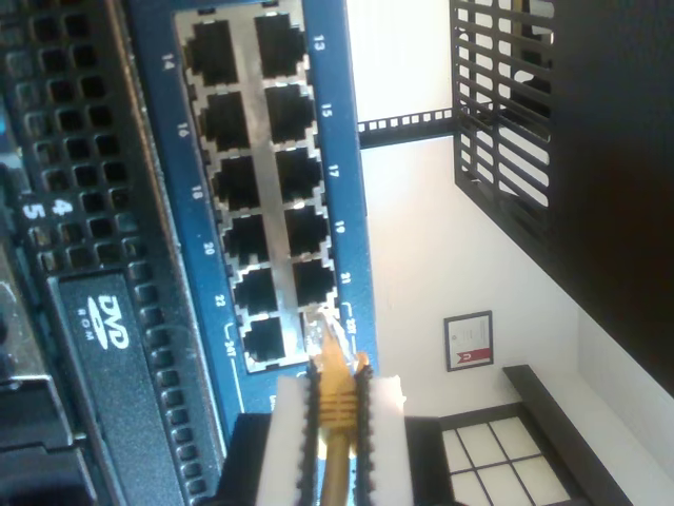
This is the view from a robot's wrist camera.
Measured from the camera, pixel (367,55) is 287.2 cm away.
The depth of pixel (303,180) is 14.7 cm.
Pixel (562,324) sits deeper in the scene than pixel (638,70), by 407.7 cm.
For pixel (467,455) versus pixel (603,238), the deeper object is pixel (467,455).
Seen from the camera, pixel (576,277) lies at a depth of 38.7 cm.
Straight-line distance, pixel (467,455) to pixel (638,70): 408.6 cm.
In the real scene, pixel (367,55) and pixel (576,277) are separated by 263.9 cm, point to point.
